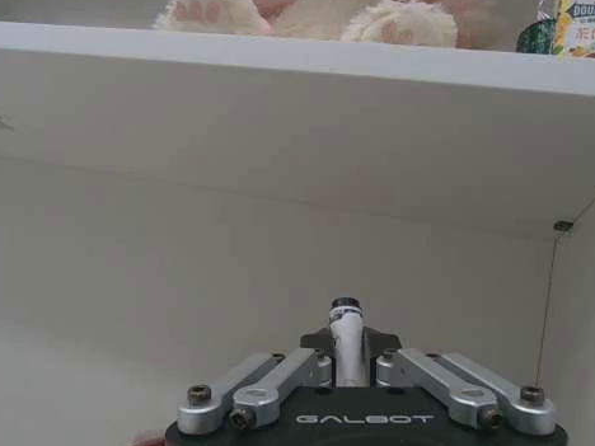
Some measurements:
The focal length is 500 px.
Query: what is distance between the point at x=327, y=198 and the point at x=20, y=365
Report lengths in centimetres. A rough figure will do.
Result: roughly 36 centimetres
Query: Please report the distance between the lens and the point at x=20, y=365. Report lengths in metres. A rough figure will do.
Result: roughly 0.51 metres
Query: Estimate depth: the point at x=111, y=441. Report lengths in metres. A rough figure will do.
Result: roughly 0.47 metres
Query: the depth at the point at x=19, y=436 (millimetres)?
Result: roughly 493 millimetres
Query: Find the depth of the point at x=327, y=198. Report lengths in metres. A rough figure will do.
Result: roughly 0.44 metres
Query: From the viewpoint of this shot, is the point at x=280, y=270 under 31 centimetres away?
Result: no
